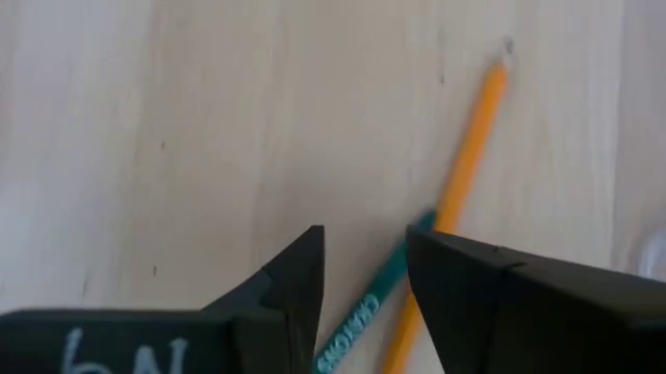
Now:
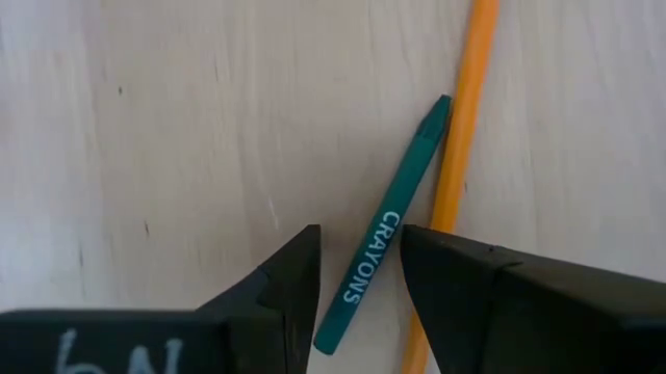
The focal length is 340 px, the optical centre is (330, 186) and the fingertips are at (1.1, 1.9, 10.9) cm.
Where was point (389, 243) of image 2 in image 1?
[366, 326]
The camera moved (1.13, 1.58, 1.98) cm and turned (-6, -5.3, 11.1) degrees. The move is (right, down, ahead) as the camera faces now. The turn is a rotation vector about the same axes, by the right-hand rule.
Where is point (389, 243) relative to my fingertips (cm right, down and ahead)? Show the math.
In image 1: (366, 326)
Lens distortion: small
Corrected for the turn = (366, 326) rotated by (6, 5.3, -11.1) degrees = (419, 276)
Disparity in y = 276 − 243 = 33 px
Pixels from centre = 276 − 186 = 90 px
Depth = (focal length × move down − pixels from centre × move ahead) ÷ disparity = (340 × 1.58 − 90 × 1.98) ÷ 33 = (537.2 − 178.2) ÷ 33 = 359 ÷ 33 = 10.9 cm
Right of the camera = (x − centre x) × depth ÷ focal length = (389 − 330) × 10.9 ÷ 340 = 1.9 cm
Down from the camera = (y − centre y) × depth ÷ focal length = (243 − 186) × 10.9 ÷ 340 = 1.8 cm
From the fingertips = (right, down, depth) − fingertips = (1.9, 1.8, 10.9) − (1.1, 1.9, 10.9) = (0.8, -0.1, 0.0) cm
Between the fingers? yes
